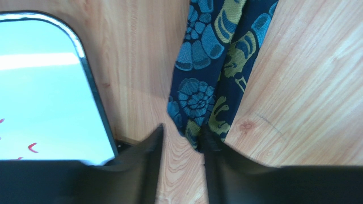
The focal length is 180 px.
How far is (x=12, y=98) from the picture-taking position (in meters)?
0.142

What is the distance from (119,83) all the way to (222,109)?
10.7cm

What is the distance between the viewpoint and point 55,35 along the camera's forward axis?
129mm

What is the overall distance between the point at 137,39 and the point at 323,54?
0.132 m

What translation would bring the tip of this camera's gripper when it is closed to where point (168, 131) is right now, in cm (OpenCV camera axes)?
(-1.7, 1.2, 5.6)

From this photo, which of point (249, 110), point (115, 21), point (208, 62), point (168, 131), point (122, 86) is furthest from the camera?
point (168, 131)

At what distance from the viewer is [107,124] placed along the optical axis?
18.4 cm

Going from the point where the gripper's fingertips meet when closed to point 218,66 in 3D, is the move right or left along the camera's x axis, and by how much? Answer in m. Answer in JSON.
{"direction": "right", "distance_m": 0.021}

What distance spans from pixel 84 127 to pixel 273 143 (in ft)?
0.602

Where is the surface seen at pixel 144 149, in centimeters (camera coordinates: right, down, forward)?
(-1.9, 2.3, 9.0)

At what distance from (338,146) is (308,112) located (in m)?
0.049

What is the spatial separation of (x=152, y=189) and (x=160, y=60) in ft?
0.325

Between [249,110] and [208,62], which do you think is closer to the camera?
[208,62]

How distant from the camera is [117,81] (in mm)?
178

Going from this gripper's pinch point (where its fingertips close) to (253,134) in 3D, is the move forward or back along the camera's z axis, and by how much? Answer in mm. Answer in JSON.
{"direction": "forward", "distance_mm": 28}

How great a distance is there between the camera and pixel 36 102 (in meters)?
0.149

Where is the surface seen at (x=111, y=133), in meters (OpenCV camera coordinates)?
(-0.076, 0.032, 0.193)

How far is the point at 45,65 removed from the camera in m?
0.137

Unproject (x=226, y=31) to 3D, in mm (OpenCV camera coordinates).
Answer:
(24, -41, 102)

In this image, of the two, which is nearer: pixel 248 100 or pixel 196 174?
pixel 248 100

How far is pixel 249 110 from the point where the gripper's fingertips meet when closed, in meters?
0.061

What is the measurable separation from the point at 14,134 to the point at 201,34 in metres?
0.178

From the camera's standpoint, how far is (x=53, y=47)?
0.436 feet

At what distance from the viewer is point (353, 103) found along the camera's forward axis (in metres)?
0.133

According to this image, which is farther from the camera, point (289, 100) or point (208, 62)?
point (289, 100)

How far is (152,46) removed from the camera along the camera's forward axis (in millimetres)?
147

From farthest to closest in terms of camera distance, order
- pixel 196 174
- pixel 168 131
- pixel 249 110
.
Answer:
pixel 196 174
pixel 168 131
pixel 249 110
